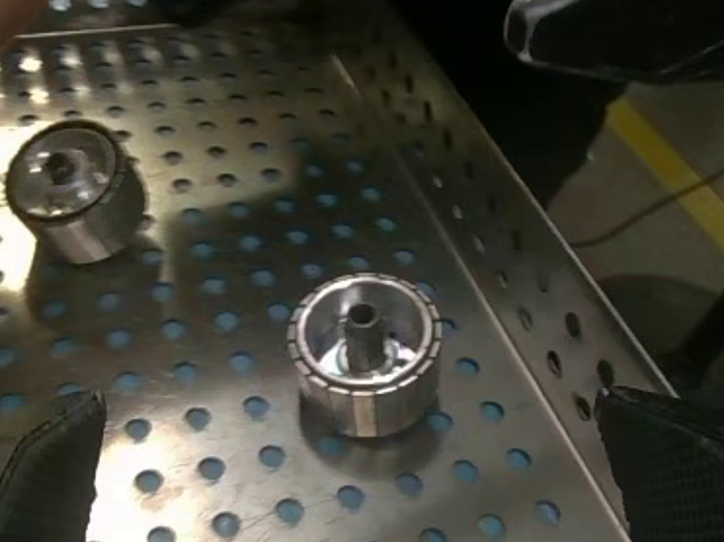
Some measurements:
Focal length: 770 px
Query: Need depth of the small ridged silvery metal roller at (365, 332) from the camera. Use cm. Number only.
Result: 17.5
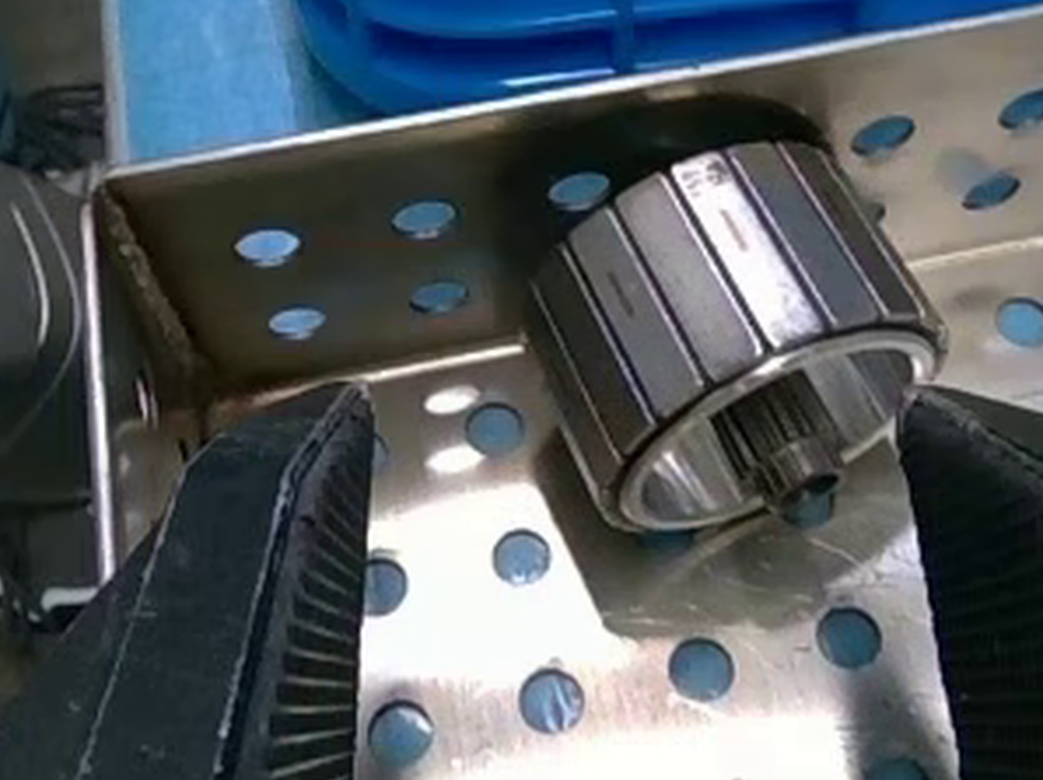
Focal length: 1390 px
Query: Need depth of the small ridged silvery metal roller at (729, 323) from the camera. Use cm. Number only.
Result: 11.3
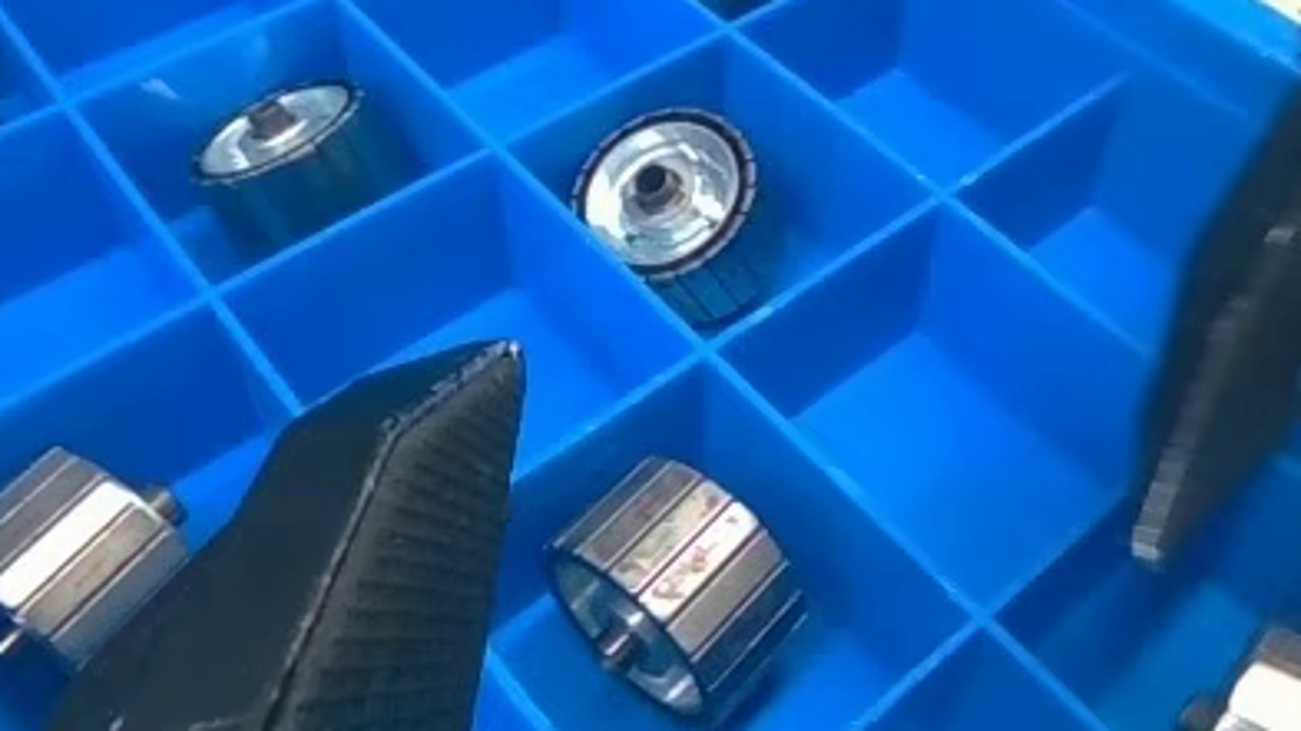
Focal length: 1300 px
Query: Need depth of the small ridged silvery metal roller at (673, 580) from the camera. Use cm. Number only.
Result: 18.5
